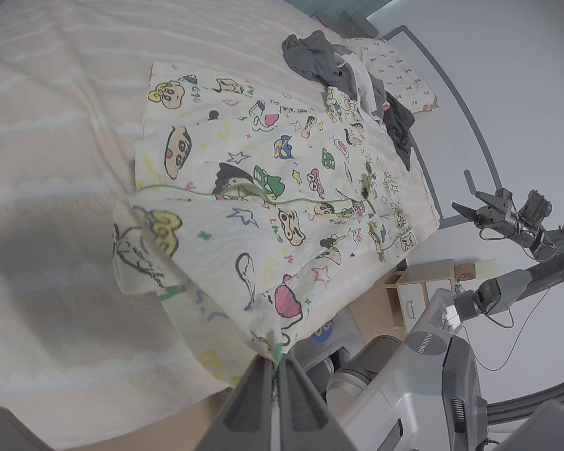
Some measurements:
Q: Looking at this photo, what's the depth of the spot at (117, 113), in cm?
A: 15.7 cm
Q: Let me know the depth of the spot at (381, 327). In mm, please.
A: 1120 mm
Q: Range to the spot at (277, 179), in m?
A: 0.247 m
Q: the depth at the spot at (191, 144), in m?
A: 0.187 m
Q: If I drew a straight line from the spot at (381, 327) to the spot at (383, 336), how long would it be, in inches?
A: 36.3 in
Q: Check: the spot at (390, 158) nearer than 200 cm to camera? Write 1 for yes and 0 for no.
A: 1
